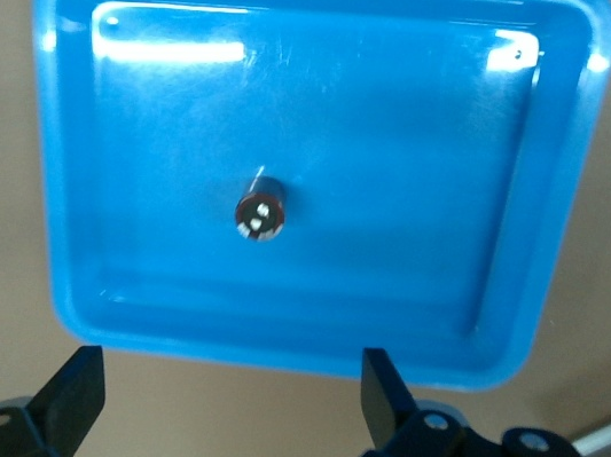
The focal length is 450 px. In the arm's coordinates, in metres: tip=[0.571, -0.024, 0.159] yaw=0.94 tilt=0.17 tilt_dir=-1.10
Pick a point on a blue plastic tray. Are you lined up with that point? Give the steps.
Blue plastic tray: pixel (418, 102)
Where the gripper would land: (263, 236)
Gap right in the picture ≈ 0.104 m
Gap up in the picture ≈ 0.093 m
Picture right, in the arm's axes = (cos(yaw), sin(yaw)) = (cos(0.94), sin(0.94)) = (0.590, 0.808)
Picture up, in the arm's axes = (-sin(yaw), cos(yaw)) = (-0.808, 0.590)
Move = gap right · picture right + gap up · picture up = 0.104 · (0.590, 0.808) + 0.093 · (-0.808, 0.590) = (-0.014, 0.139) m
New position = tip + move = (0.571, -0.024) + (-0.014, 0.139) = (0.557, 0.115) m
Distance to move = √((-0.014)² + 0.139²) = 0.140 m
Lined up (within 0.02 m)? 0.140 ≥ 0.02, so no
